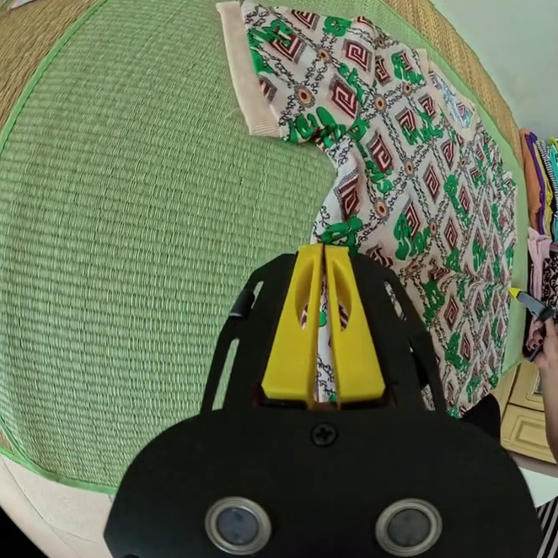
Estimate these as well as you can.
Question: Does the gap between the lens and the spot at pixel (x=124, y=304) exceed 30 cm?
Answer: no

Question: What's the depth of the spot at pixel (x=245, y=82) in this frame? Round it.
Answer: approx. 14 cm

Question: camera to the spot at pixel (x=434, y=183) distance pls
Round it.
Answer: approx. 23 cm

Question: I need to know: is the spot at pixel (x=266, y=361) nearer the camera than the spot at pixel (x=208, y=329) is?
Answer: yes

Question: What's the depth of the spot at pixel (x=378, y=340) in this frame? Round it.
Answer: approx. 7 cm

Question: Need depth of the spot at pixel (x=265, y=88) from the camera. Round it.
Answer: approx. 14 cm

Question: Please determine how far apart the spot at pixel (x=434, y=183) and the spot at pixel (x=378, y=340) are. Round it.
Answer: approx. 26 cm

